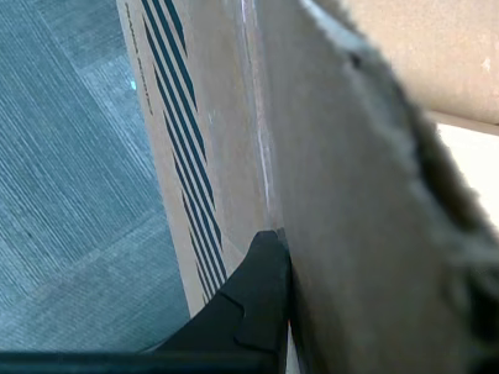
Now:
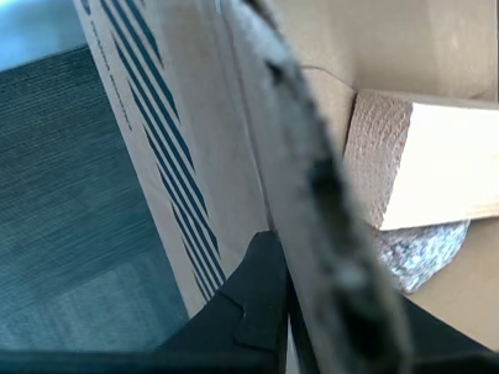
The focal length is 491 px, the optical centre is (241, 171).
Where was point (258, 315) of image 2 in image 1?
on the gripper
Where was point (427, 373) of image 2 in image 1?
on the gripper
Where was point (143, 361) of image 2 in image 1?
on the gripper
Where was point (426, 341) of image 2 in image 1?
on the gripper
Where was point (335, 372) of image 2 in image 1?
on the gripper
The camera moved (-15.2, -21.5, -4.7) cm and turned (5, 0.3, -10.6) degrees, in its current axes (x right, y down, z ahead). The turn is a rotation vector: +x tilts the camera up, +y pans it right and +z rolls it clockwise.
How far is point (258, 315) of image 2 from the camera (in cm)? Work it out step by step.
Match in image 1: it moves with the camera, so can't triangulate
Depth by eye ~ 6.6 cm
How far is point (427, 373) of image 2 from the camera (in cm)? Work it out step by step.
Match in image 1: it moves with the camera, so can't triangulate
Depth by eye ~ 4.6 cm
